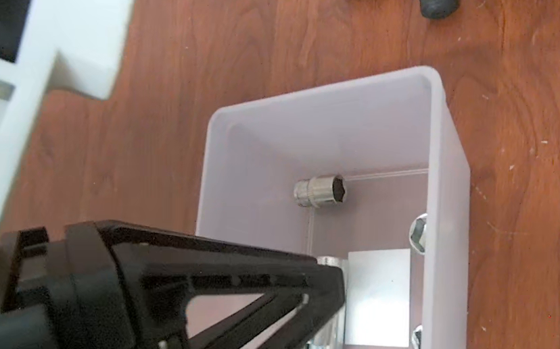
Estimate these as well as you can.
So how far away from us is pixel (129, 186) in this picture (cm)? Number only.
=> 38.0
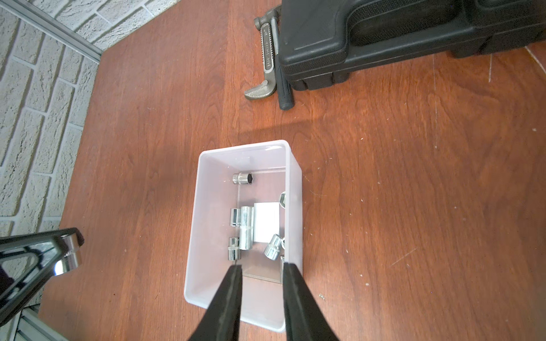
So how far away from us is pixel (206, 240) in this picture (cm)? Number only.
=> 21.5
